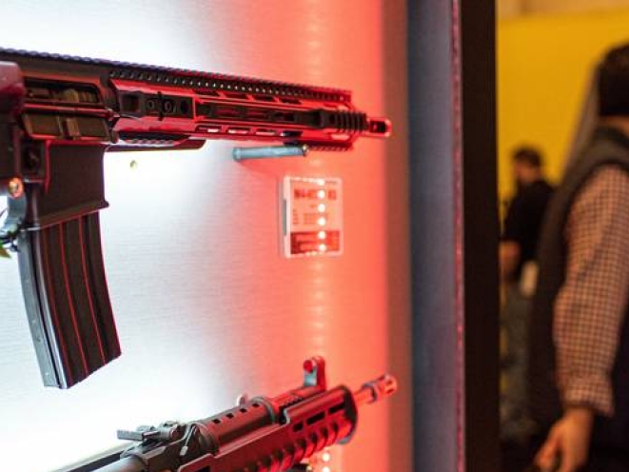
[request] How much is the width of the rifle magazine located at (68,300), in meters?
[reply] About 0.059 meters, judging by the image.
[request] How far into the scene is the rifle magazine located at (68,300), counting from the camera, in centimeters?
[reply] 104.1 centimeters from the camera.
